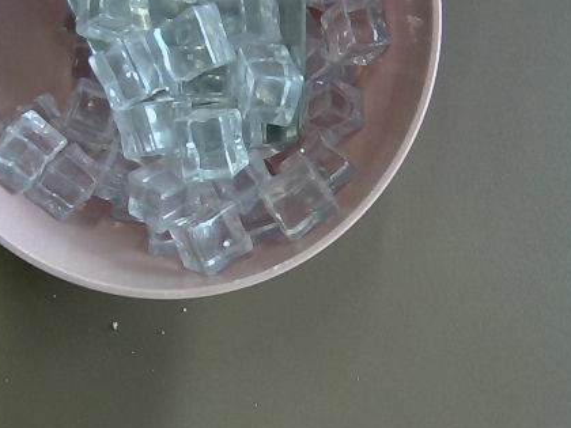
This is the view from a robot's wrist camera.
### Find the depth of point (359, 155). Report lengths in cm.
26.6

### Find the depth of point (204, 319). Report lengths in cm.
32.5

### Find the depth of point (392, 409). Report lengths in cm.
32.6

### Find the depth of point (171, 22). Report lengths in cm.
23.1

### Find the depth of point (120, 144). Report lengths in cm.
26.7

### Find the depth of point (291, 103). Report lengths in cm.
23.8

